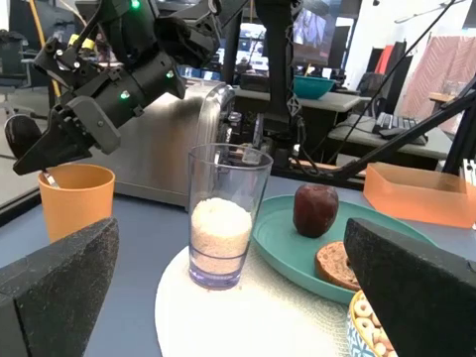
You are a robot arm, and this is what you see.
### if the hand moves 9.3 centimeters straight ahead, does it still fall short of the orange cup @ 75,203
Yes

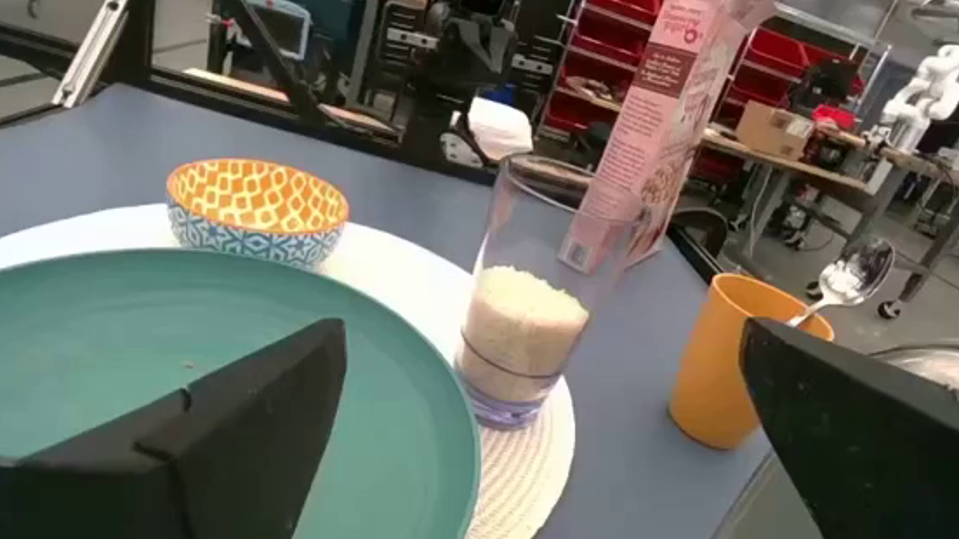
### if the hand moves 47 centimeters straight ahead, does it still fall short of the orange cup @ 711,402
No

